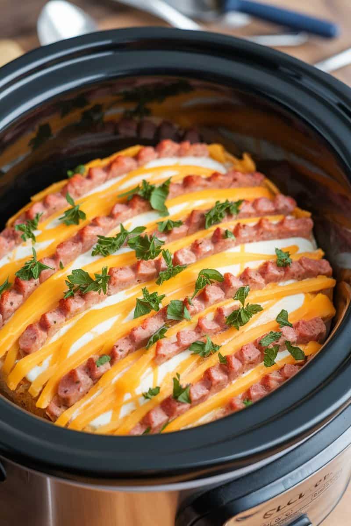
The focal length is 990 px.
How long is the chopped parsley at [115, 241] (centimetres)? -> 3.8
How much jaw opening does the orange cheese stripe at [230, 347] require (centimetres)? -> 1.3
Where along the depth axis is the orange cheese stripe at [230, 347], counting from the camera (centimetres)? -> 60.0
